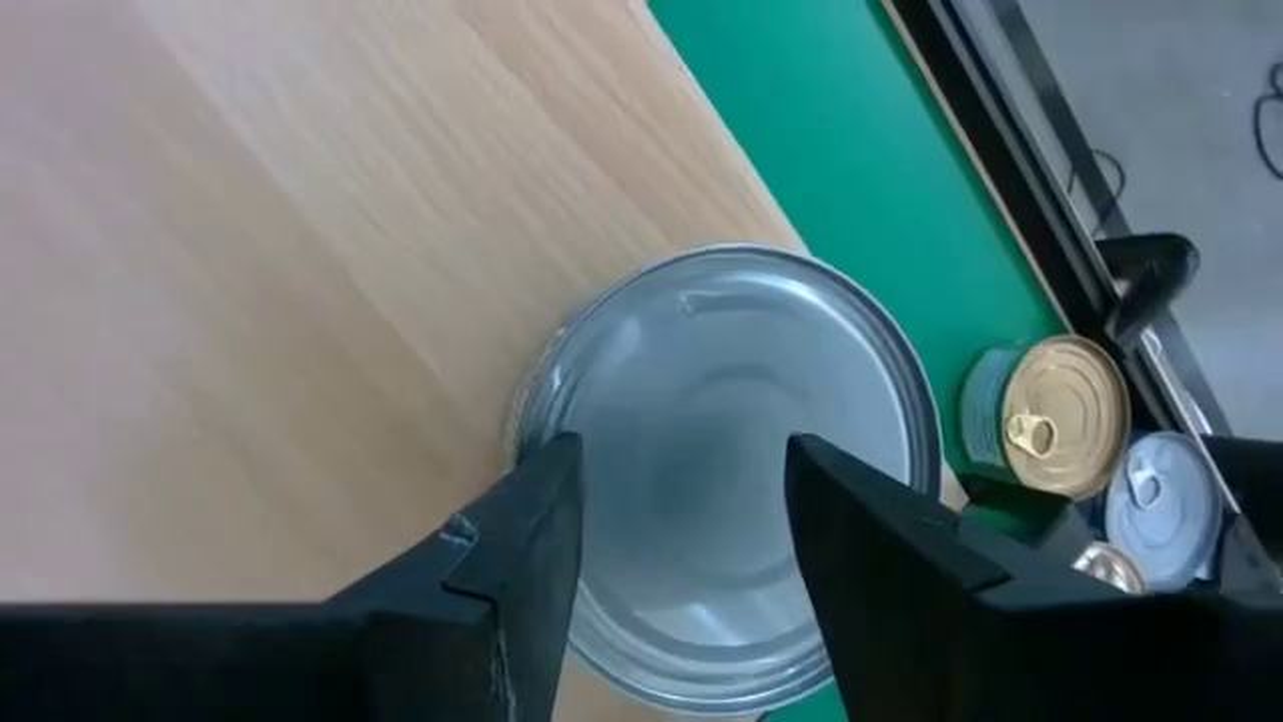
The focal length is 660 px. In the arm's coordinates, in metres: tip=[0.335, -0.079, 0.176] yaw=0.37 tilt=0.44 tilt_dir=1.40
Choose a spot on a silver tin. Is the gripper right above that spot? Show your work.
Silver tin: pixel (1165, 502)
Spot straight below the gripper: (676, 461)
Gap right in the image ≈ 0.344 m
Gap up in the image ≈ -0.055 m
Image right, in the arm's axes = (cos(yaw), sin(yaw)) = (cos(0.37), sin(0.37)) = (0.932, 0.362)
Image up, in the arm's axes = (-sin(yaw), cos(yaw)) = (-0.362, 0.932)
Move = gap right × image right + gap up × image up = 0.344 × (0.932, 0.362) + (-0.055) × (-0.362, 0.932) = (0.341, 0.073) m
Goal = tip + move = (0.335, -0.079) + (0.341, 0.073) = (0.676, -0.006) m
Length of the move = √(0.341² + 0.073²) = 0.349 m
Lined up (within 0.02 m)? 0.349 ≥ 0.02, so no
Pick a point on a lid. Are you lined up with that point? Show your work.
Lid: pixel (1067, 408)
Spot straight below the gripper: (676, 461)
Gap right in the image ≈ 0.270 m
Gap up in the image ≈ -0.002 m
Image right, in the arm's axes = (cos(yaw), sin(yaw)) = (cos(0.37), sin(0.37)) = (0.932, 0.362)
Image up, in the arm's axes = (-sin(yaw), cos(yaw)) = (-0.362, 0.932)
Move = gap right × image right + gap up × image up = 0.270 × (0.932, 0.362) + (-0.002) × (-0.362, 0.932) = (0.252, 0.096) m
Goal = tip + move = (0.335, -0.079) + (0.252, 0.096) = (0.587, 0.017) m
Length of the move = √(0.252² + 0.096²) = 0.270 m
Lined up (within 0.02 m)? 0.270 ≥ 0.02, so no
